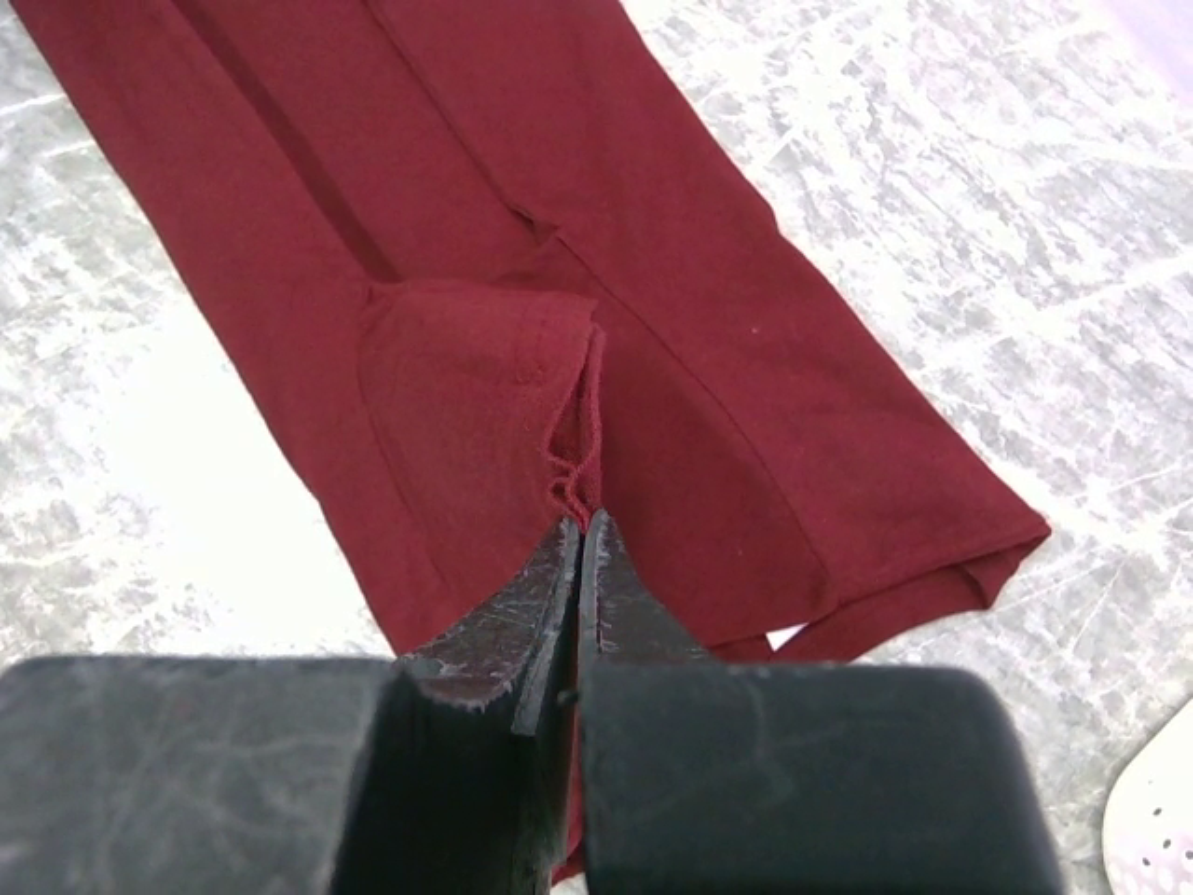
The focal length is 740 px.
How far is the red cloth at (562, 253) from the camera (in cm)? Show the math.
Real size ≈ 26.5 cm
Edge pixels: (297, 472), (707, 134)
Size in pixels = sqrt((707 - 297)^2 + (472 - 134)^2) = 531 px
Depth = focal length * real size / size in pixels = 740 * 26.5 / 531 = 36.9 cm
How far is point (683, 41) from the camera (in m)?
0.396
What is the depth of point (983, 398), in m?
0.371
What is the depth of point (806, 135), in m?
0.391
